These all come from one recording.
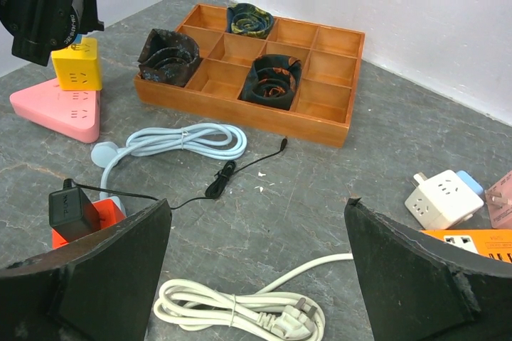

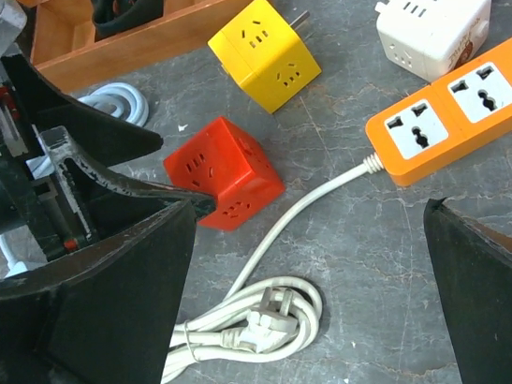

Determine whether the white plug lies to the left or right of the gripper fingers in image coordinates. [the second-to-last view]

Right

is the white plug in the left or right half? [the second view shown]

Right

